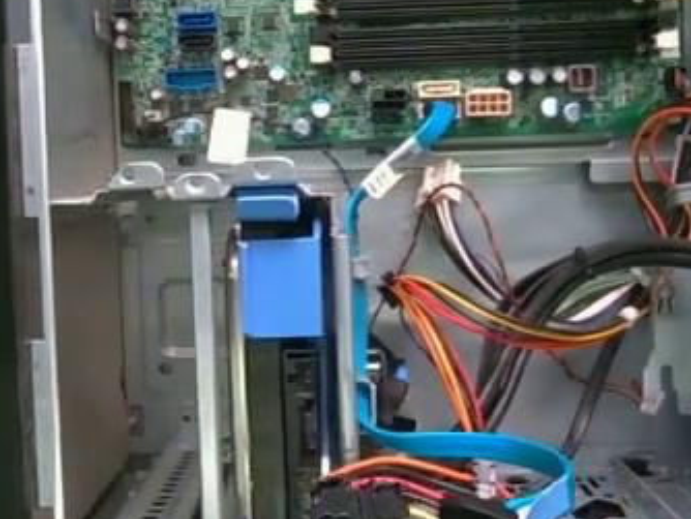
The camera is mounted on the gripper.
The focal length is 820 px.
[request] Assess if the disk near <278, 286> is at a larger distance from the camera than pixel <598, 478>.
1: Yes
2: No
[reply] 2
[request] What's the as-the-crow-flies distance from the disk near <278, 286> to pixel <565, 207>?
1: 40.8 cm
2: 86.1 cm
3: 182.0 cm
4: 19.3 cm
[reply] 4
[request] Where along the depth axis is pixel <332, 71>, counting from the camera?
1: 25.2 cm
2: 35.4 cm
[reply] 2
